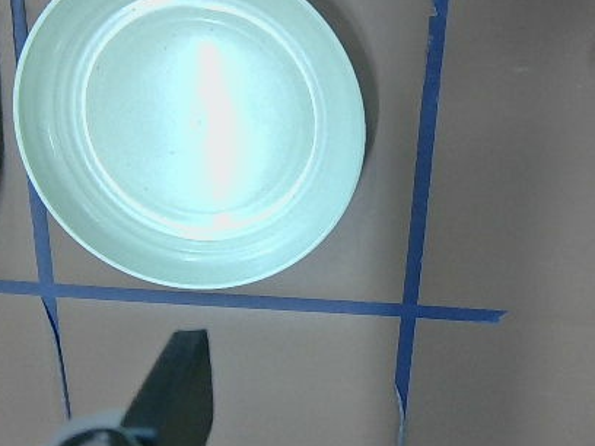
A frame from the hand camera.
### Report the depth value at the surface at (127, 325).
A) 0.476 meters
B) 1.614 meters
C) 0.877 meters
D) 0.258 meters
A

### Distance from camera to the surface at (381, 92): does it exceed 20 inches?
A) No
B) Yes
A

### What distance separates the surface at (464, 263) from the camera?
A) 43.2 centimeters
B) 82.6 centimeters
A

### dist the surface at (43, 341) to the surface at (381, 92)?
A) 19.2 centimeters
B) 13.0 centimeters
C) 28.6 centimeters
C

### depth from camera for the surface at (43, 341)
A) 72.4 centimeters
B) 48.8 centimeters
B

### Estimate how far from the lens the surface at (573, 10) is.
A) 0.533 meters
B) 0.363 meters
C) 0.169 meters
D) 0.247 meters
B

